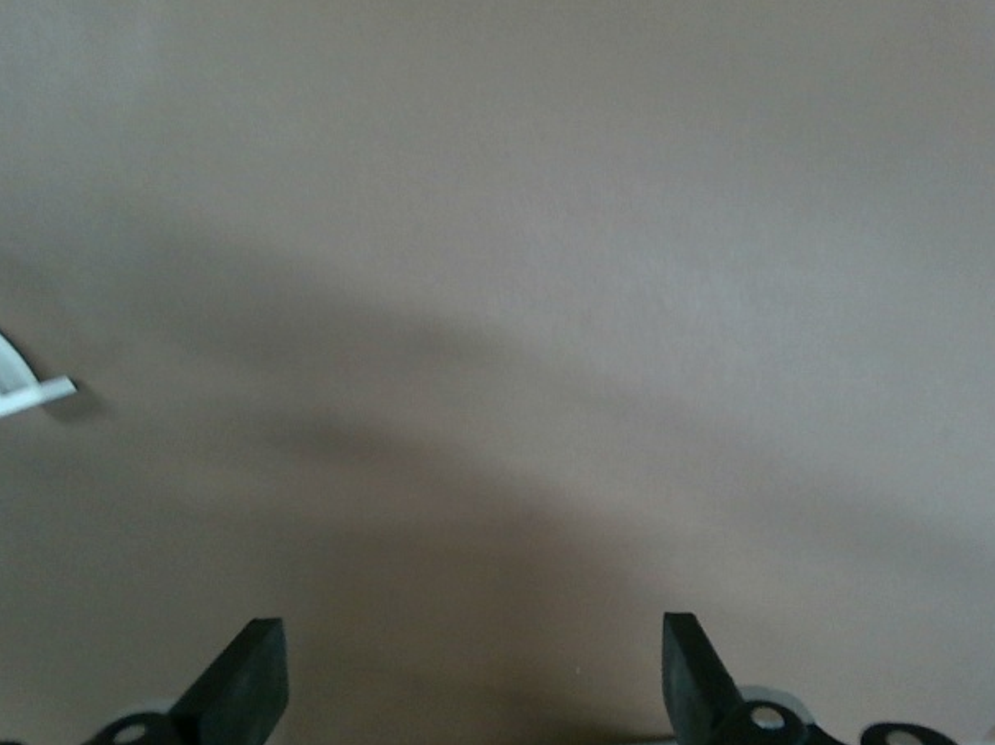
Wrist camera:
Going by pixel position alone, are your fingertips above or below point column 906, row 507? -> below
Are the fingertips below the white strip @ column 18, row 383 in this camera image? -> yes
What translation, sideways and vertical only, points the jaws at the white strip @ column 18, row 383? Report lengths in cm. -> 23.2 cm to the left / 5.2 cm up
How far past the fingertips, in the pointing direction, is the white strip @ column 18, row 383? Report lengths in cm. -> ~14.6 cm
